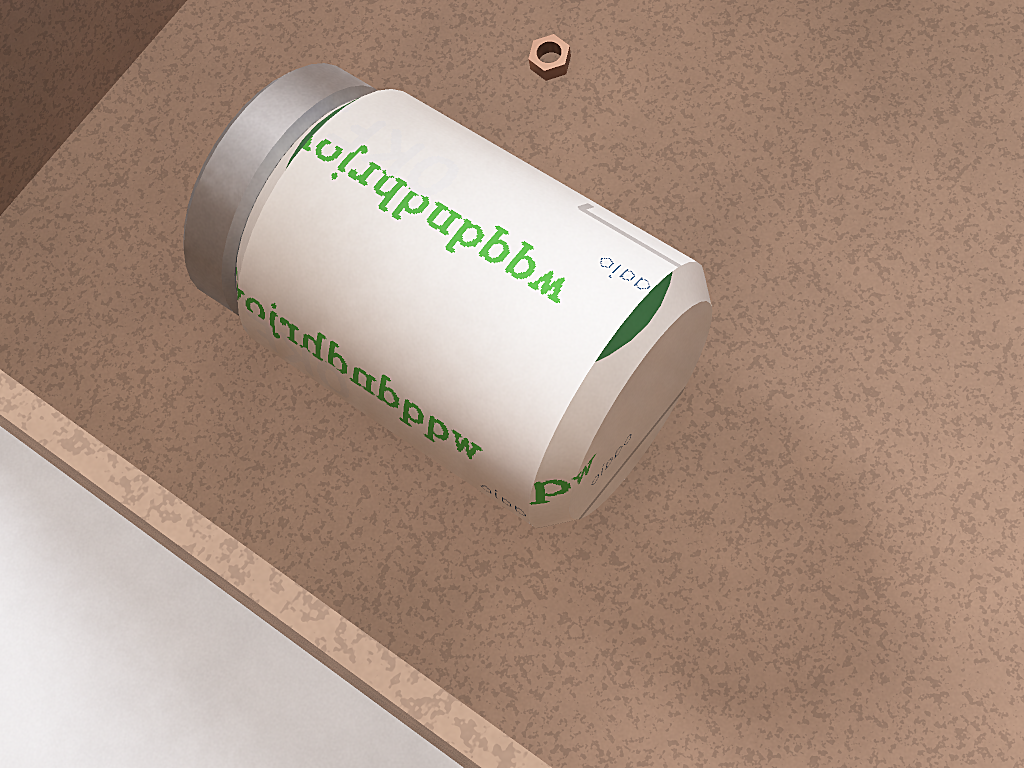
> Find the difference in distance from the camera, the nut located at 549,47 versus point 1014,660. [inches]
2.5
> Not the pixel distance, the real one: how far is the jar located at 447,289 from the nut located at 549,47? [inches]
4.5
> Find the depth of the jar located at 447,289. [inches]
11.7
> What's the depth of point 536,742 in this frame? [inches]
12.9
